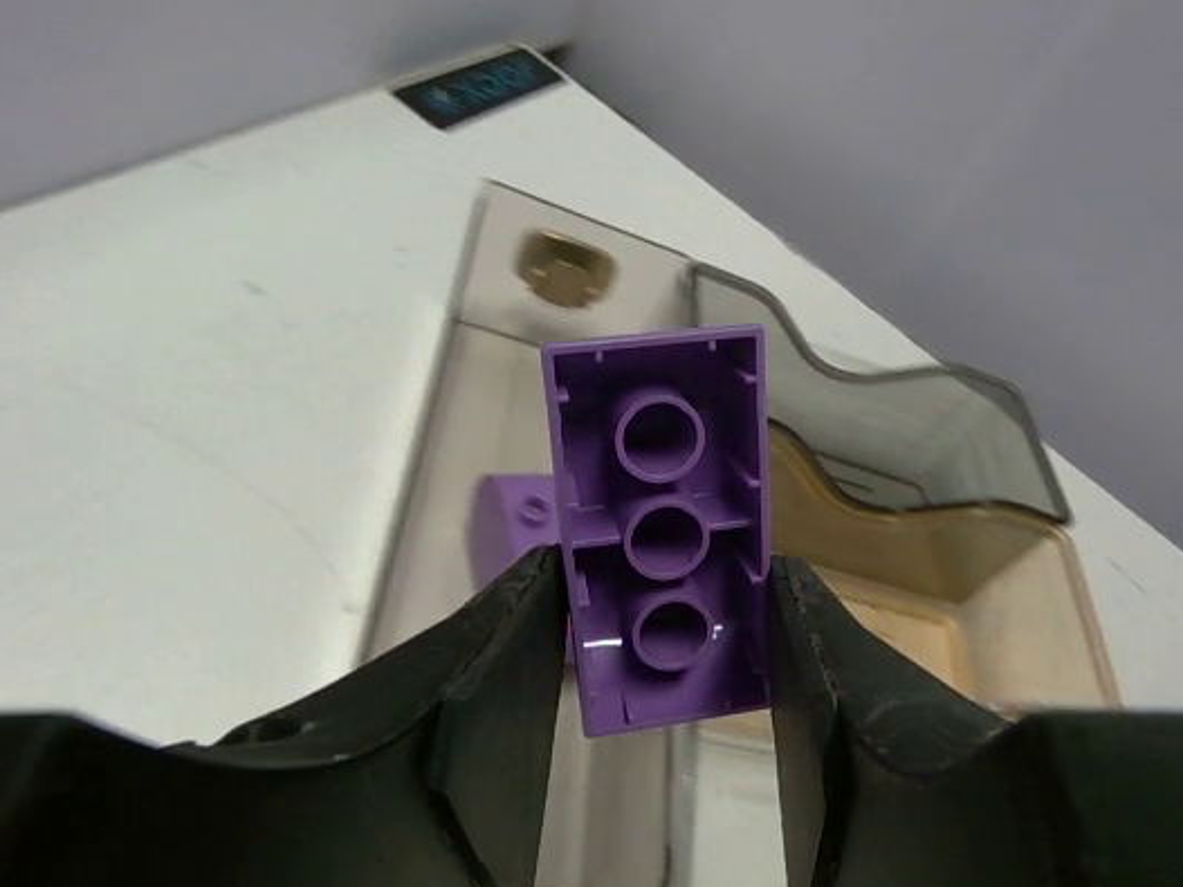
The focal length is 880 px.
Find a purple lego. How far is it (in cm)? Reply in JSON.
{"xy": [658, 416], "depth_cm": 13.7}
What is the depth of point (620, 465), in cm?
13.5
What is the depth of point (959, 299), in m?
0.527
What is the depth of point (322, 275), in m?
0.335
